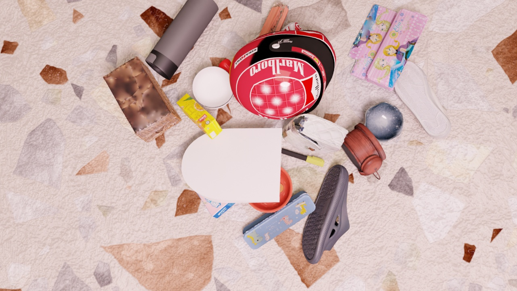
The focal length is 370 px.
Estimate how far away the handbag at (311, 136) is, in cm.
94.4
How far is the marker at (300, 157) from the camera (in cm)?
102.5
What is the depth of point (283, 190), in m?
0.972
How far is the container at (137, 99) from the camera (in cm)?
98.0
